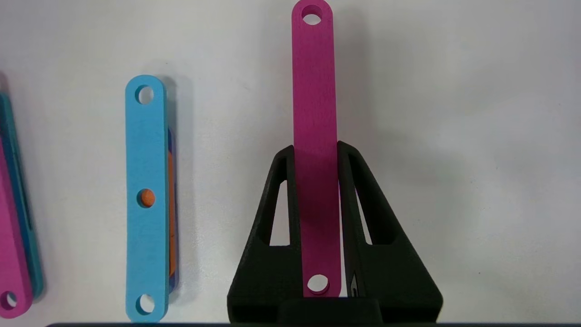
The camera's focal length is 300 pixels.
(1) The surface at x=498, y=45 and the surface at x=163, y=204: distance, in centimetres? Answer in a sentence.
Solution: A straight line from the surface at x=498, y=45 to the surface at x=163, y=204 would be 17.6 centimeters long.
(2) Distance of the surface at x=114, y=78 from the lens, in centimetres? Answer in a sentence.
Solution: The camera's distance to the surface at x=114, y=78 comes out to 15.7 centimeters.
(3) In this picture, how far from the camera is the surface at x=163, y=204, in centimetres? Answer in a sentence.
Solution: The surface at x=163, y=204 has a depth from the camera of 14.0 centimeters.
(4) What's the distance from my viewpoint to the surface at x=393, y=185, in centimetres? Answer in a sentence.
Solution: The depth at the surface at x=393, y=185 is 14.1 centimeters.
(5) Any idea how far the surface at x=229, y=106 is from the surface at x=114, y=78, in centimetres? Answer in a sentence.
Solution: In the real scene, the surface at x=229, y=106 and the surface at x=114, y=78 are separated by 6.6 centimeters, point to point.
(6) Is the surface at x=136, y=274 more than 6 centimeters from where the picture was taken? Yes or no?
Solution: yes
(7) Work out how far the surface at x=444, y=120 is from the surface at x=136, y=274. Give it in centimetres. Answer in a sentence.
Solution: In the real scene, the surface at x=444, y=120 and the surface at x=136, y=274 are separated by 16.3 centimeters, point to point.
